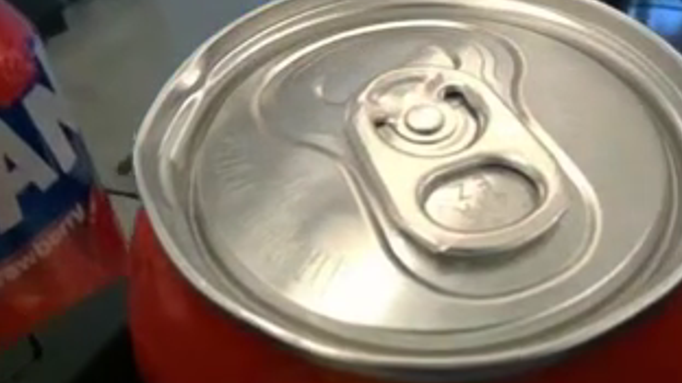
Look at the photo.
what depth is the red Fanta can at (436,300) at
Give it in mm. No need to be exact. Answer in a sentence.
Measured from the camera, the red Fanta can at (436,300) is 57 millimeters away.
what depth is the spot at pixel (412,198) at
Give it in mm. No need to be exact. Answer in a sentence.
Measured from the camera, the spot at pixel (412,198) is 63 millimeters away.
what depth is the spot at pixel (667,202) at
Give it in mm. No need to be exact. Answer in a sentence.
Measured from the camera, the spot at pixel (667,202) is 62 millimeters away.
